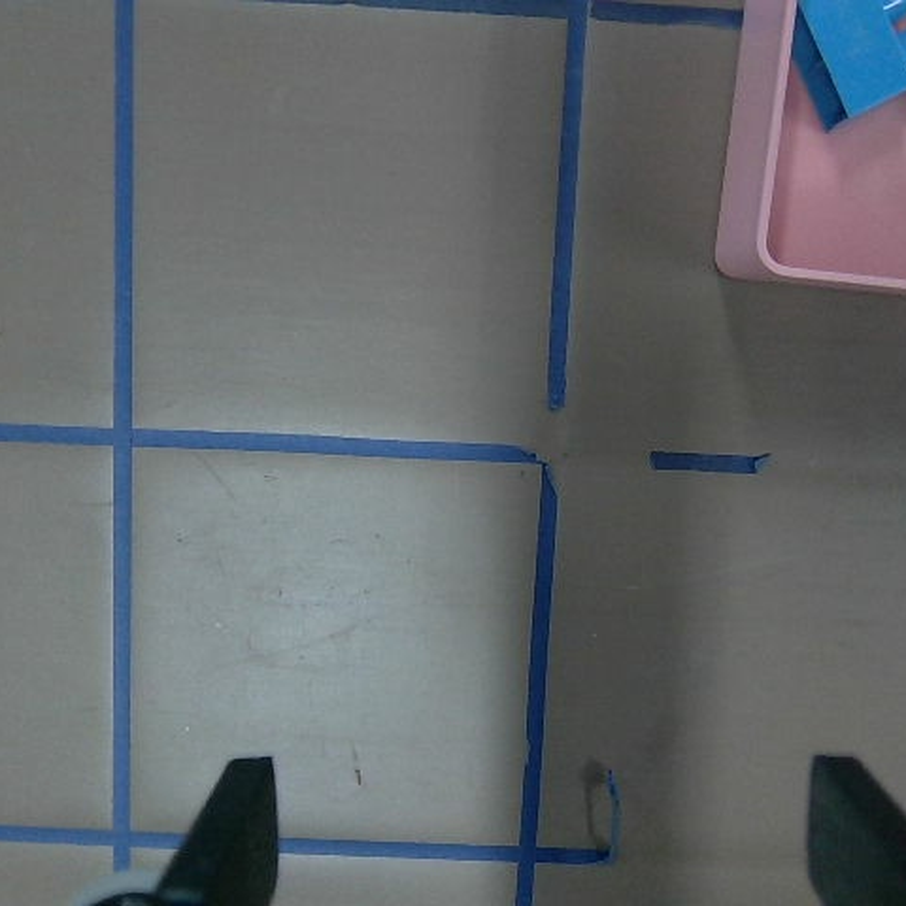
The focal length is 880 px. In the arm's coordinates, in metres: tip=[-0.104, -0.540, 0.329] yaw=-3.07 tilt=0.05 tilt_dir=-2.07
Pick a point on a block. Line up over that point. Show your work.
Block: at (855, 61)
Spot straight below the gripper: (492, 515)
Gap right in the picture ≈ 0.185 m
Gap up in the picture ≈ 0.229 m
Picture right, in the arm's axes = (cos(yaw), sin(yaw)) = (cos(-3.07), sin(-3.07)) = (-0.997, -0.072)
Picture up, in the arm's axes = (-sin(yaw), cos(yaw)) = (0.072, -0.997)
Move = gap right × picture right + gap up × picture up = 0.185 × (-0.997, -0.072) + 0.229 × (0.072, -0.997) = (-0.168, -0.242) m
New position = tip + move = (-0.104, -0.540) + (-0.168, -0.242) = (-0.272, -0.782) m
Length of the move = √((-0.168)² + (-0.242)²) = 0.295 m
Lined up already (within 0.02 m)? 0.295 ≥ 0.02, so no
